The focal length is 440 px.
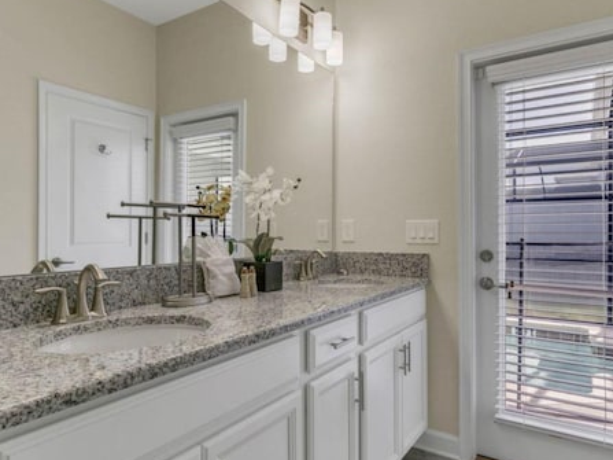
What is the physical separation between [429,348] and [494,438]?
510 mm

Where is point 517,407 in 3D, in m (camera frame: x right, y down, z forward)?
(1.01, 0.85, 2.15)

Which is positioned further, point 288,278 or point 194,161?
point 288,278

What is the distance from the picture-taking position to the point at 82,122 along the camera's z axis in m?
1.29

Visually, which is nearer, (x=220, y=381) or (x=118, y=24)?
(x=220, y=381)

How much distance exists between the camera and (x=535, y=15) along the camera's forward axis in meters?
2.07

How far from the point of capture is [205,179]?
67.2 inches

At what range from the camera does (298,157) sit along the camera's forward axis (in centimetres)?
232

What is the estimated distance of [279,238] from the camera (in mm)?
2150

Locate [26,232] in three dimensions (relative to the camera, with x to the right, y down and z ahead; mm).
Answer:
(-760, 8, 1149)

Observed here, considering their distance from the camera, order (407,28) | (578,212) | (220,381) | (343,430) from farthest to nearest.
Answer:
1. (407,28)
2. (578,212)
3. (343,430)
4. (220,381)

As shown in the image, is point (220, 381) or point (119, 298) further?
point (119, 298)

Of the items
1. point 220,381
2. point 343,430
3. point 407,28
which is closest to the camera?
point 220,381

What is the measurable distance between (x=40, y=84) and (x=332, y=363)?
1.21m

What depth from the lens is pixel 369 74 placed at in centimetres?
249

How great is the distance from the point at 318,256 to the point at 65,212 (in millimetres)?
1420

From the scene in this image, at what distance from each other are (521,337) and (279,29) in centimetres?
191

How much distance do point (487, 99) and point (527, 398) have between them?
1459 millimetres

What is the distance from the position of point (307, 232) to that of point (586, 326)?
4.46ft

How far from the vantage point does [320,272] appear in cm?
244

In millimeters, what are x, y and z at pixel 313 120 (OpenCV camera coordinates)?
(33, -609, 2438)

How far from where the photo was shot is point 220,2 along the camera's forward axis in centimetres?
182

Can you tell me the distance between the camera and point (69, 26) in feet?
4.10
